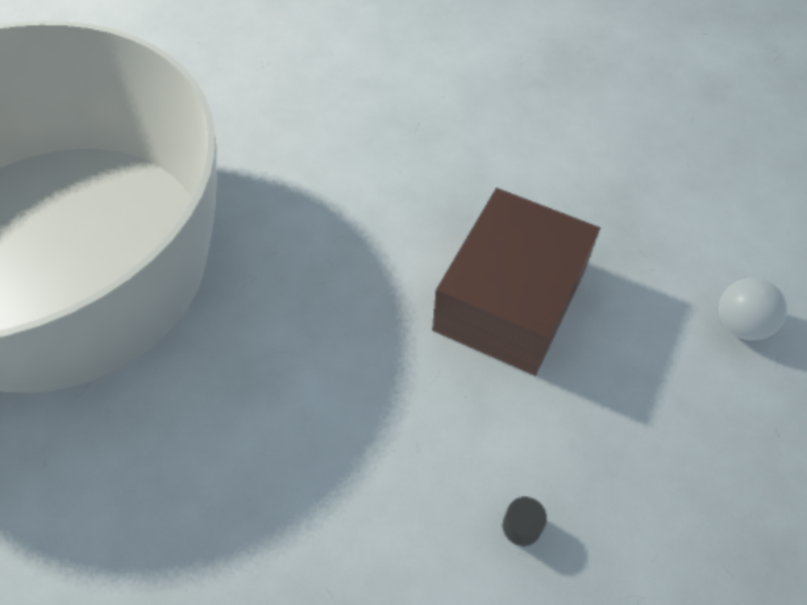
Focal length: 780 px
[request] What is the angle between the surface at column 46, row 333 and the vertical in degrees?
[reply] about 7 degrees
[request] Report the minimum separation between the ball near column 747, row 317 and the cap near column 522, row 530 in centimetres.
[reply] about 13.3 cm
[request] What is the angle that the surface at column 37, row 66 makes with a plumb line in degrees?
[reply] about 12 degrees
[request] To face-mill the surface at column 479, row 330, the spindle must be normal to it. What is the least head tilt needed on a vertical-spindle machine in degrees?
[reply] about 90 degrees
